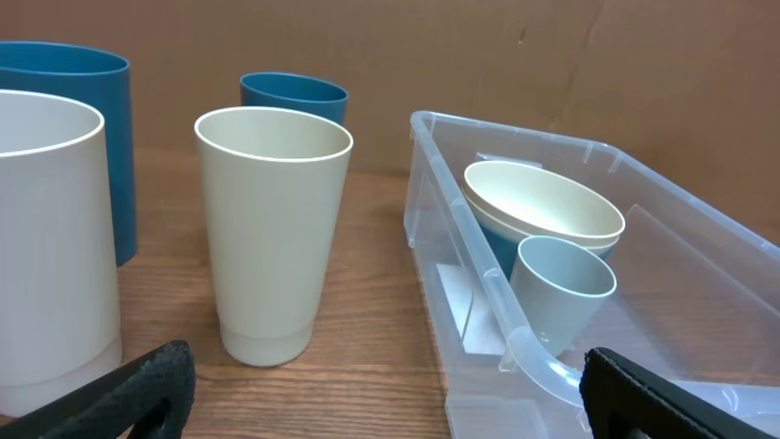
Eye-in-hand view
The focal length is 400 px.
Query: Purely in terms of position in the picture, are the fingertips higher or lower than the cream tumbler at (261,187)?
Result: lower
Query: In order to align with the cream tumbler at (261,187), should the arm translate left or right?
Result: left
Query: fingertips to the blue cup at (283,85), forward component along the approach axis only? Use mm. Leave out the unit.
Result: 294
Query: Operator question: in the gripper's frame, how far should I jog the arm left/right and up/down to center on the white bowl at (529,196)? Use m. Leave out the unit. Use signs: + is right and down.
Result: [0.165, 0.110]
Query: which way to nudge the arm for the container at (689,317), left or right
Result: right
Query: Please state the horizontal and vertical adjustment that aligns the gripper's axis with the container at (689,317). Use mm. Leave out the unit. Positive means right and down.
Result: [279, 170]
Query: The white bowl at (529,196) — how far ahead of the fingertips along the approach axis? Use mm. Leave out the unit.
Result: 367
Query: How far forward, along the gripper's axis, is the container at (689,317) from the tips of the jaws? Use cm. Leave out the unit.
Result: 22.0
